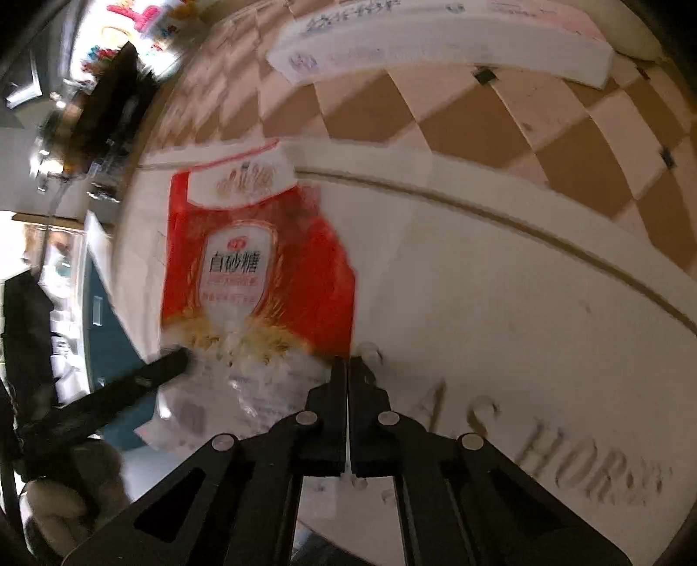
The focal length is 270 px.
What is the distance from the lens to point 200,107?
0.23 m

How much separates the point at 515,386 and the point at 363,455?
7.8 centimetres

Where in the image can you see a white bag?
[232,385]

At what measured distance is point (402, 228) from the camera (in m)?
0.12

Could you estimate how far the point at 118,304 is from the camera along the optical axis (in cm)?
33.1

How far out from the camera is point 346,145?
13.8cm

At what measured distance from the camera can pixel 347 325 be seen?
5.18 inches

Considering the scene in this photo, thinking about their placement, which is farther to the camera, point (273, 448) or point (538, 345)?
point (538, 345)

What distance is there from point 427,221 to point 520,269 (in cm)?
4.9

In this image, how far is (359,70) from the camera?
135 millimetres

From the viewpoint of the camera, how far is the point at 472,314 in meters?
0.11

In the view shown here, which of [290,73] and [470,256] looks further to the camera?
[290,73]

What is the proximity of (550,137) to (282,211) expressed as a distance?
0.15m

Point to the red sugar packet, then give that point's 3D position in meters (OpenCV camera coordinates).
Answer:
[261,270], at (-0.047, -0.012, 0.146)

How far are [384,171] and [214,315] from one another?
127 millimetres

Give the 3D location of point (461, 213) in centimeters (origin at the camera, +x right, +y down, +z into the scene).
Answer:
(5.3, -3.6, 11.1)

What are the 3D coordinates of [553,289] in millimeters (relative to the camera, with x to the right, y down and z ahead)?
(91, -1, 91)

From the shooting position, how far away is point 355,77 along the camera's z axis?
137mm

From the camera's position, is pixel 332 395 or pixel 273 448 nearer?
pixel 273 448
